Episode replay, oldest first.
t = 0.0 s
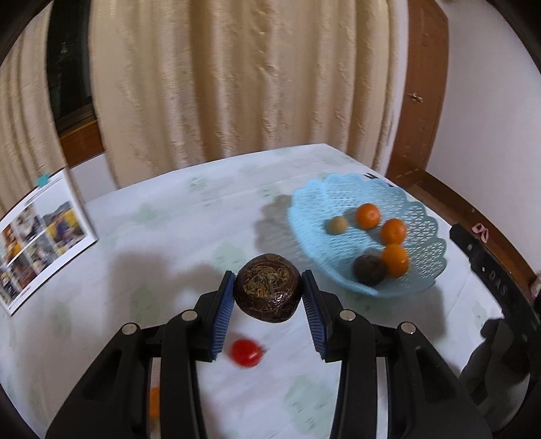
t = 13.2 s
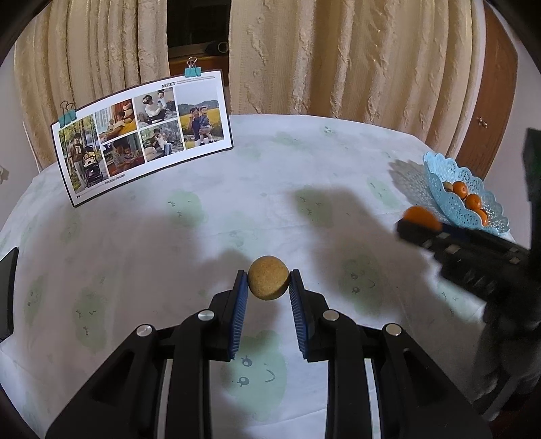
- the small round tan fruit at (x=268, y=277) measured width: 0.9 inches
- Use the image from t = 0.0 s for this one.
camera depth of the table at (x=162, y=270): 9.3 inches
